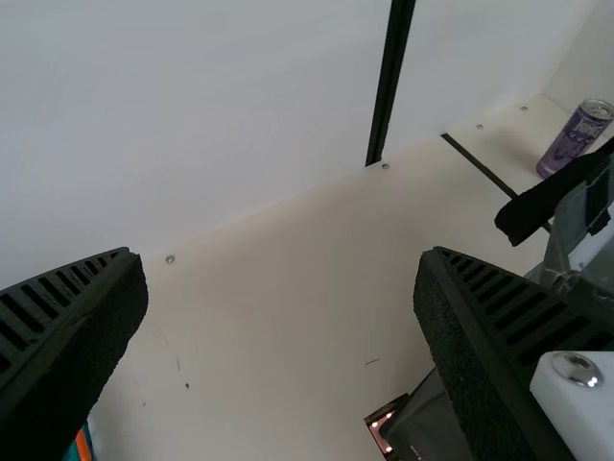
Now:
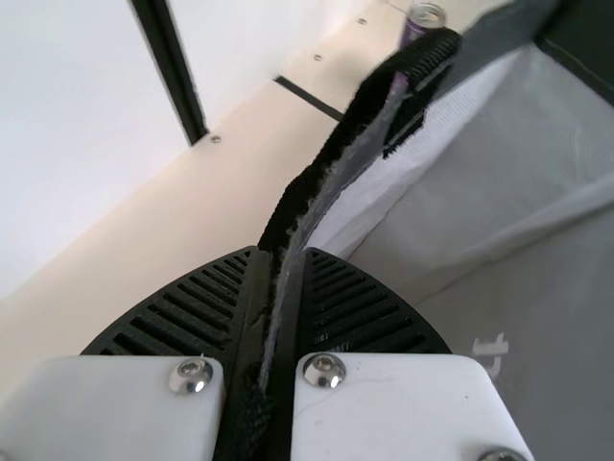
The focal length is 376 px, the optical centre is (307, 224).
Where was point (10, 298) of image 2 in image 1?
[212, 233]
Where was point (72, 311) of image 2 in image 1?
[252, 256]
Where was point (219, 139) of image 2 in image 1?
[388, 167]
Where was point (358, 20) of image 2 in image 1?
[521, 107]
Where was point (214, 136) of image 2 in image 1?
[384, 164]
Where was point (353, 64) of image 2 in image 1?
[511, 139]
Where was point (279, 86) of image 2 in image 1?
[444, 141]
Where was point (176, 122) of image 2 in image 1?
[365, 143]
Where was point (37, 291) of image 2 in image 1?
[231, 234]
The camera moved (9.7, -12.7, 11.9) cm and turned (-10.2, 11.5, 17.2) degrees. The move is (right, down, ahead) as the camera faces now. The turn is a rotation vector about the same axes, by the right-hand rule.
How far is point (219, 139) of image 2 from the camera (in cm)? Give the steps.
In image 1: (388, 167)
Lens distortion: small
Without the rotation = (388, 167) rotated by (10.2, -11.5, -17.2) degrees = (283, 87)
Shift in x = 283 − 219 = 64 px
Pixels from centre = 283 − 307 = -24 px
Depth = (focal length × move right − pixels from centre × move ahead) ÷ shift = (376 × 9.7 − (-24) × 11.9) ÷ 64 = (3647.2 − (-285.6)) ÷ 64 = 3932.8 ÷ 64 = 61.5 cm
